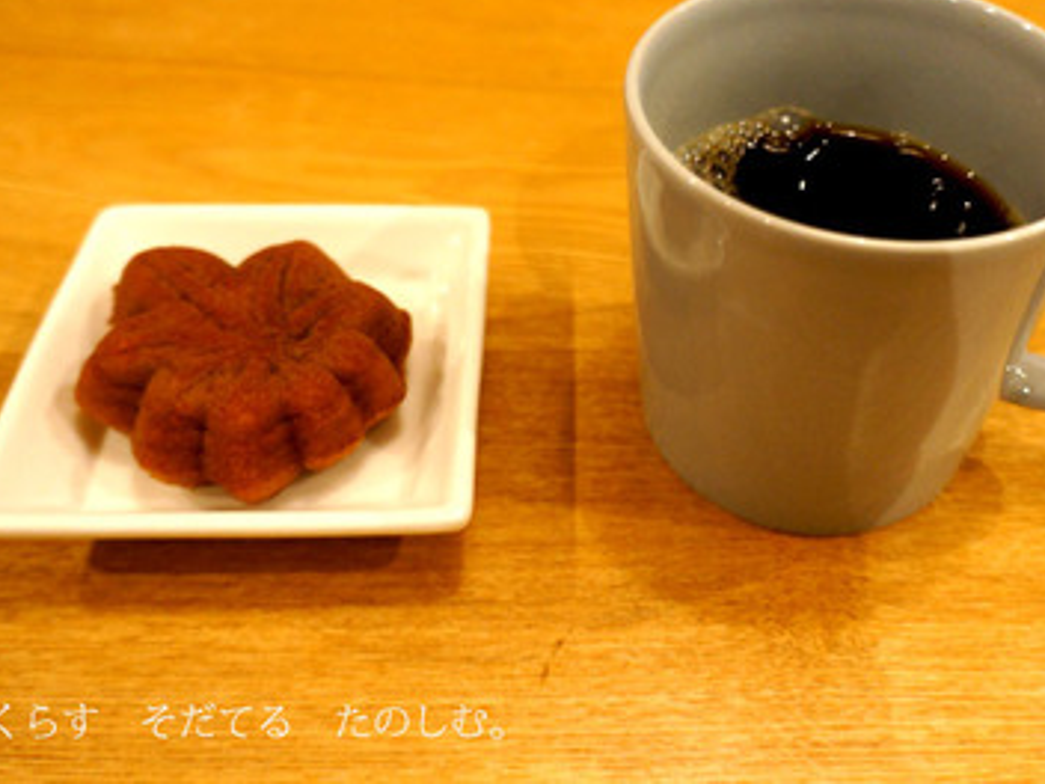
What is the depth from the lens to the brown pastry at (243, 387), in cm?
27.4
